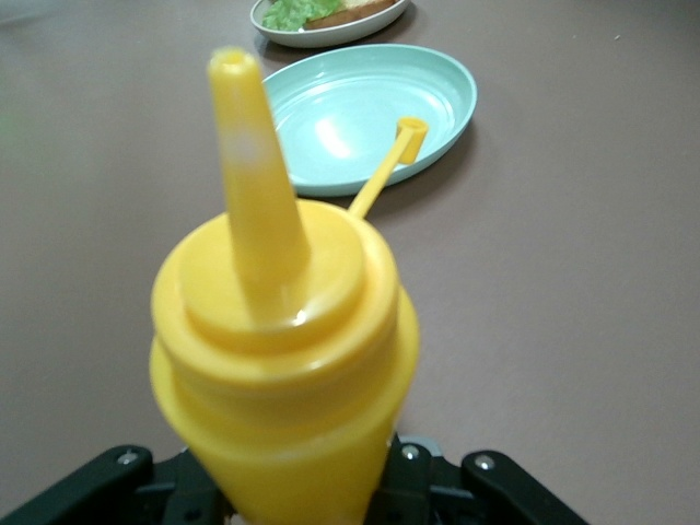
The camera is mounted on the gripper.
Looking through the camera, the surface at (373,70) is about 0.39 m away.
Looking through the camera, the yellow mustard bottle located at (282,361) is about 0.07 m away.
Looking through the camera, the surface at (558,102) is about 0.33 m away.
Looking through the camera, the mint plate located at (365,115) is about 0.36 m away.
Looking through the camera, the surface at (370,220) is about 0.28 m away.
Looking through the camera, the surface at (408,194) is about 0.29 m away.
